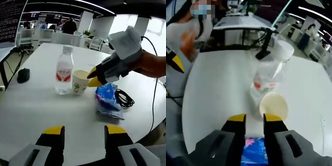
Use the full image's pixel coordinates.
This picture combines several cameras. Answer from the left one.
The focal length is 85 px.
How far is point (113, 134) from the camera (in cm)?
7.6
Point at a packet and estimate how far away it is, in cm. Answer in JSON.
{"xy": [108, 99], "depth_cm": 29.1}
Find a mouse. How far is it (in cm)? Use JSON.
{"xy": [23, 75], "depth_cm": 29.1}
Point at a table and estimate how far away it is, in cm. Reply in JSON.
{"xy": [33, 110], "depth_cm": 22.2}
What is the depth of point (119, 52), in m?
0.16
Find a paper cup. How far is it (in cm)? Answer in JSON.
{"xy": [79, 82], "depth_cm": 28.8}
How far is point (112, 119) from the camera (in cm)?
27.7
